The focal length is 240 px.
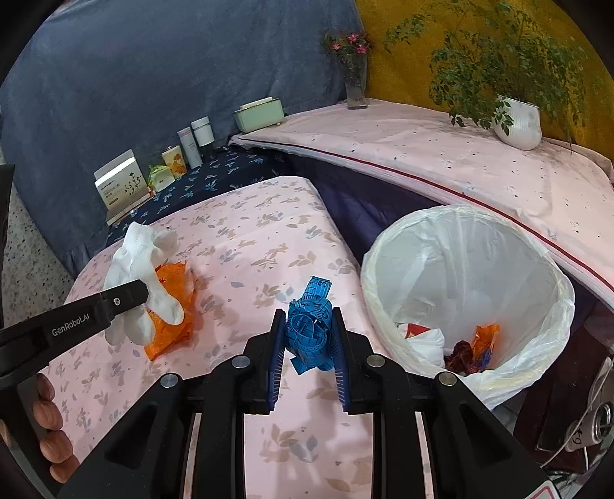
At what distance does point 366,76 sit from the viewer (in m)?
0.896

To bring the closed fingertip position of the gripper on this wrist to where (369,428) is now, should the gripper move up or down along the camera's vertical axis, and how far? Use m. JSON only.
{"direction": "down", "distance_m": 0.087}

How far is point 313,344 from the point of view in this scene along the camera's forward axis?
10.7cm

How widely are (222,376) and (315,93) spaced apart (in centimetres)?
128.9

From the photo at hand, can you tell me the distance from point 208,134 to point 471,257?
1.042 meters

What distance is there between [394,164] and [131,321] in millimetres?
422

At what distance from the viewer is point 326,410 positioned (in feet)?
0.509

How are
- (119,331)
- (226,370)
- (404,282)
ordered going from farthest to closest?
(404,282)
(119,331)
(226,370)

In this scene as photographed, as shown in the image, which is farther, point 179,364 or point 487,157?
point 487,157

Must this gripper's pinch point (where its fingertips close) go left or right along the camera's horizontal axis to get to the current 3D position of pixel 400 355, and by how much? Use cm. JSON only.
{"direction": "right", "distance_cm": 6.8}

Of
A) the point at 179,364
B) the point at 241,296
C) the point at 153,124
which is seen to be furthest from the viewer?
the point at 153,124

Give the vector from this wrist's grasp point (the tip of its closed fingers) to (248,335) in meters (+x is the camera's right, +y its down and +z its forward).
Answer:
(-0.060, 0.040, 0.093)

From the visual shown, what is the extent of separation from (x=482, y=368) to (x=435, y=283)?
0.163m

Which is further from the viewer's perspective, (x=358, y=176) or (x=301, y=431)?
(x=358, y=176)

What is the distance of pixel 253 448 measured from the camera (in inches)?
5.45

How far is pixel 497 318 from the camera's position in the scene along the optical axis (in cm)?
28.2

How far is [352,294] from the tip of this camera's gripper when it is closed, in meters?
0.109

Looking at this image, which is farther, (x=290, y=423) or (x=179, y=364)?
(x=179, y=364)

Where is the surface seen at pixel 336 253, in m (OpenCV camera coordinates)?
(0.033, -0.005, 0.283)

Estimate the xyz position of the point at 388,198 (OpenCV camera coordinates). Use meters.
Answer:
(0.216, -0.159, 0.601)

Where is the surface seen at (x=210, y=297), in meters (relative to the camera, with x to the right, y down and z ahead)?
(-0.119, 0.048, 0.271)

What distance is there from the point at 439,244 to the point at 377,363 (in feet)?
0.965

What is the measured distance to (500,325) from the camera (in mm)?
267

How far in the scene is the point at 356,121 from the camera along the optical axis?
2.264 ft

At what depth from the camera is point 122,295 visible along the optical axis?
125 millimetres

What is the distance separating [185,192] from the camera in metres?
0.689

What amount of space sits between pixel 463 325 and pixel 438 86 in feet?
1.928
